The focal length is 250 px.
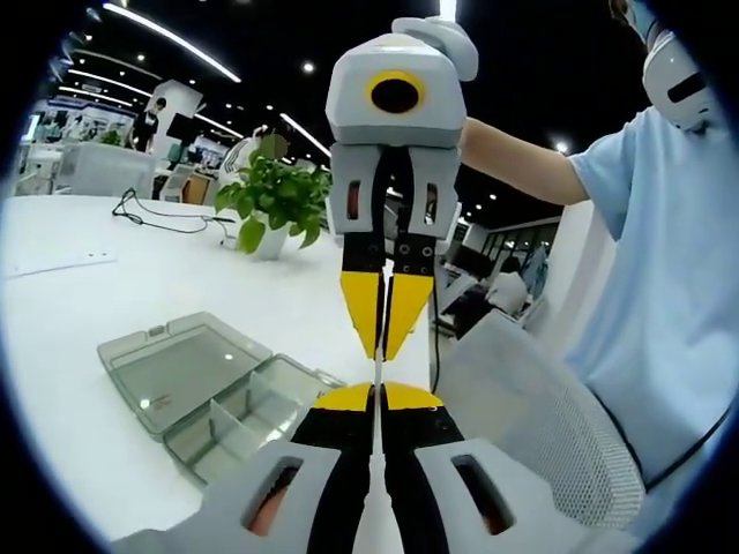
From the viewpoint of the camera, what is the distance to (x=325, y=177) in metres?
0.668

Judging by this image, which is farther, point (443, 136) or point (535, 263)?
point (535, 263)

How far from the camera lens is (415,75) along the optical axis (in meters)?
0.081

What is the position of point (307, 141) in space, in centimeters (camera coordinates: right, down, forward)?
(-149.2, -294.5, 461.8)

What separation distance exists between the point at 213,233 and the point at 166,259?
0.315 metres

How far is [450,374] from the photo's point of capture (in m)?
0.371

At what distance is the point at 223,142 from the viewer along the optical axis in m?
3.820

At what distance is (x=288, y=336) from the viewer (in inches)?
13.48

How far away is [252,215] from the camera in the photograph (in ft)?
1.802

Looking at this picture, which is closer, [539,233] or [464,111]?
[464,111]

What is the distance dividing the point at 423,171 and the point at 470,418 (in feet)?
0.961

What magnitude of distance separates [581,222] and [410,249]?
2.697 meters

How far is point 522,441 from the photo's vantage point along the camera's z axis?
178 mm

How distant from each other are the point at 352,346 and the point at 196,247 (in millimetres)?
456

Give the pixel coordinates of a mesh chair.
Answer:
[543, 427]

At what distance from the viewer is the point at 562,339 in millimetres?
1513

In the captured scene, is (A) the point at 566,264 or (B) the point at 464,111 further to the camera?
(A) the point at 566,264

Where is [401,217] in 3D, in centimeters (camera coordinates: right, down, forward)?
(1.4, -3.2, 13.3)
